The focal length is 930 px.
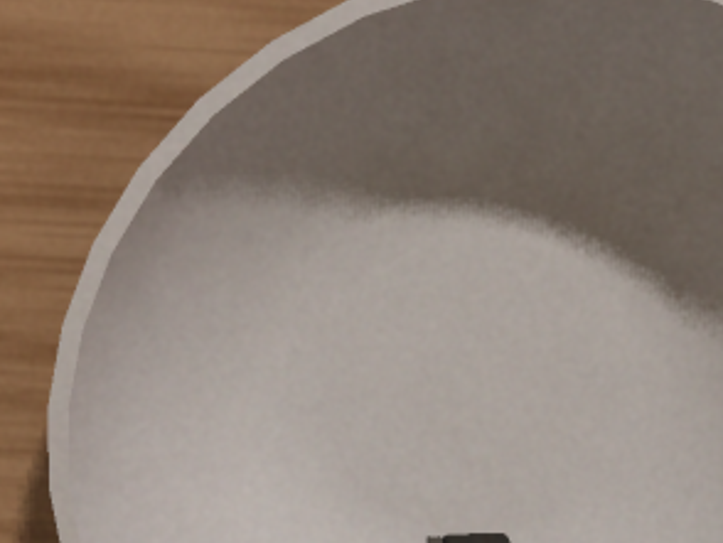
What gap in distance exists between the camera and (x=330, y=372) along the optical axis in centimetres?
17.5

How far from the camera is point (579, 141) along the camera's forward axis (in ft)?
0.545

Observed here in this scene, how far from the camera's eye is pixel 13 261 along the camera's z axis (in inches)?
6.61

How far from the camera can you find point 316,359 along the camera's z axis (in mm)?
174

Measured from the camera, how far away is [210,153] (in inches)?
5.47

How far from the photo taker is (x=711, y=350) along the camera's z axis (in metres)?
0.181

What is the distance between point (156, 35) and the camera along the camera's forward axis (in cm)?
16.3

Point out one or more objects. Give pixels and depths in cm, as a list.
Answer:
- bowl (542, 359): 17.9 cm
